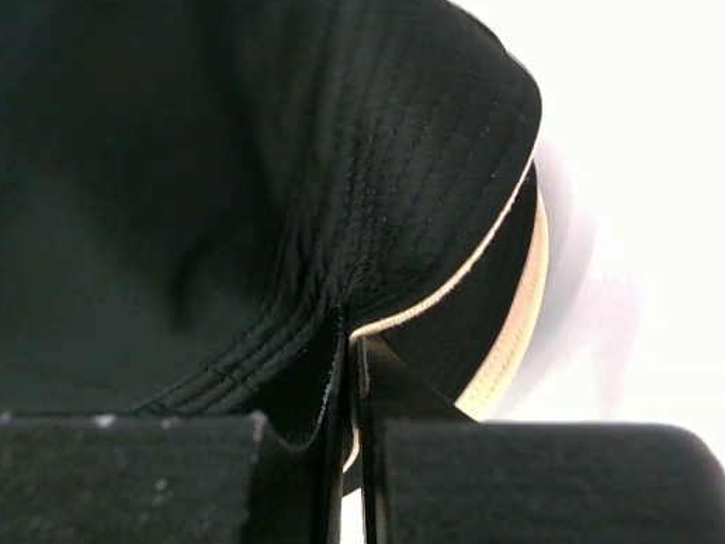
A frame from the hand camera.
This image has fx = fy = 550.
> how far is the surface at (x=557, y=352) from the surface at (x=262, y=100) in real life
A) 18.1 cm
B) 38.6 cm
A
> how much further back is the surface at (x=557, y=352) compared to the surface at (x=312, y=399)
A) 39.0 cm
B) 17.9 cm
B
> Checking: how far is the surface at (x=11, y=217) from my camera right now?
A) 27.6 cm
B) 17.4 cm
C) 43.7 cm
B
> What depth would a depth sensor at the camera report for the surface at (x=34, y=68)?
A) 17.1 cm
B) 24.4 cm
A
> At what distance from the camera does the surface at (x=65, y=200) appear?
A) 75.2 cm
B) 17.5 cm
C) 36.2 cm
B
